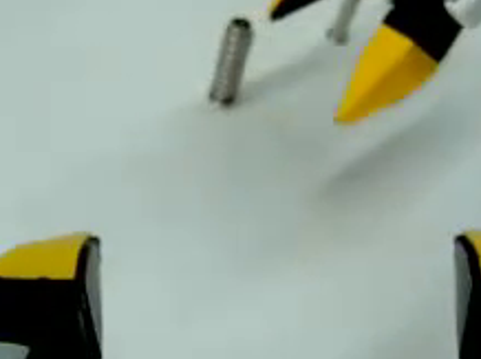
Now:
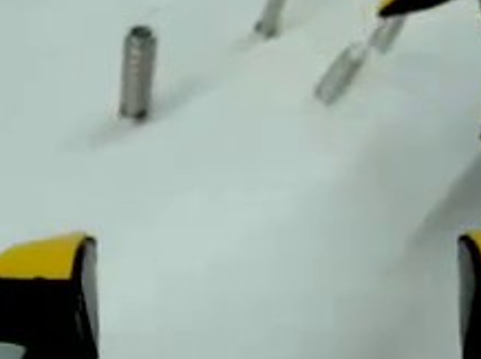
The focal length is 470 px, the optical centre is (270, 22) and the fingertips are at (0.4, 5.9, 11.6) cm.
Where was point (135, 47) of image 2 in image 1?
[235, 35]
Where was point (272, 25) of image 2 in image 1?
[342, 32]
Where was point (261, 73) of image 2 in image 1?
[331, 74]
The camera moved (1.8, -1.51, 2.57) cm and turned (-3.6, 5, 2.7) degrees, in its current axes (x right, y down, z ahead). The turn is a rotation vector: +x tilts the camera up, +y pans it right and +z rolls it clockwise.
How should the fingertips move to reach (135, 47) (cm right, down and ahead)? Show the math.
In image 1: (235, 35)
Lens distortion: too large to triangulate
Depth ≈ 20.0 cm
Right of the camera ≈ -5.9 cm
Down from the camera ≈ 1.1 cm
Offset = (right, down, depth) − fingertips = (-5.9, 1.1, 20.0) − (0.4, 5.9, 11.6) = (-6.3, -4.8, 8.4) cm
Between the fingers? no
